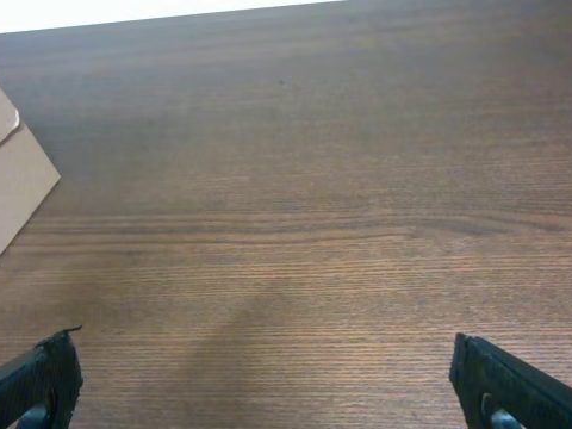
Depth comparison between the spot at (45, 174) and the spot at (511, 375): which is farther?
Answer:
It's the spot at (45, 174).
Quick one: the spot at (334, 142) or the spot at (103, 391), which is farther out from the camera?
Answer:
It's the spot at (334, 142).
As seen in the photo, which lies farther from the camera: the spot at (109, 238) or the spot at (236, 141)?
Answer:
Looks like the spot at (236, 141).
